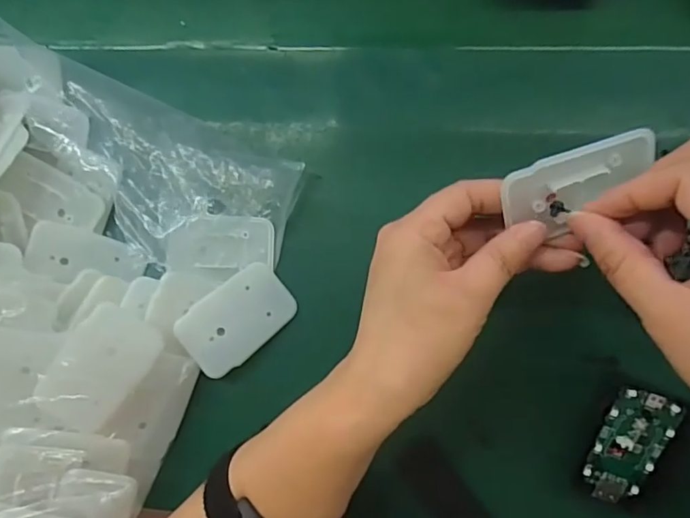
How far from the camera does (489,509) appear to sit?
312mm

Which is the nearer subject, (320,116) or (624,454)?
(624,454)

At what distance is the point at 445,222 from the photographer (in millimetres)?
241

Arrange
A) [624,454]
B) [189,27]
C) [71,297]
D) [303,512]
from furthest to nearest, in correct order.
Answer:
1. [189,27]
2. [71,297]
3. [624,454]
4. [303,512]

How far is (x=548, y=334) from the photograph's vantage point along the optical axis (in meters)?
0.31

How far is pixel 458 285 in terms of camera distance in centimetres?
23.0

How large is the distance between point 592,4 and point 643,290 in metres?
0.20

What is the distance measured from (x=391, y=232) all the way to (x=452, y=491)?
174 millimetres

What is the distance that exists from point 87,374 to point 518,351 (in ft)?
0.81

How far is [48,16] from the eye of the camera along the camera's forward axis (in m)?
0.38

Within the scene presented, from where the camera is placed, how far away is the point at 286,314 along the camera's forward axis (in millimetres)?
332

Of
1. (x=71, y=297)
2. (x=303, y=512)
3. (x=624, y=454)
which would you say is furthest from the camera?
(x=71, y=297)

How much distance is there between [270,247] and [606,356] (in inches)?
8.10

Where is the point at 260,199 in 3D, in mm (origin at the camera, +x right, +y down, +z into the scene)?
(-53, -38, 336)

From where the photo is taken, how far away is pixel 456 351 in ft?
0.75

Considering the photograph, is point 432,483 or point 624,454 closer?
point 624,454

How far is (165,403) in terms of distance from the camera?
0.32m

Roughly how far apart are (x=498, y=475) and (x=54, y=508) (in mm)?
259

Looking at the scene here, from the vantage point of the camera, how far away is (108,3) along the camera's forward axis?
377 millimetres

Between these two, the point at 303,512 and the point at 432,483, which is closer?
the point at 303,512

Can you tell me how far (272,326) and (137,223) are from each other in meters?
0.11

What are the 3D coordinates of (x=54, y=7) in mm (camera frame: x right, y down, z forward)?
(-209, -181, 380)

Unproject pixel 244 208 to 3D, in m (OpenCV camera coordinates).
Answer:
(-0.064, -0.032, 0.337)
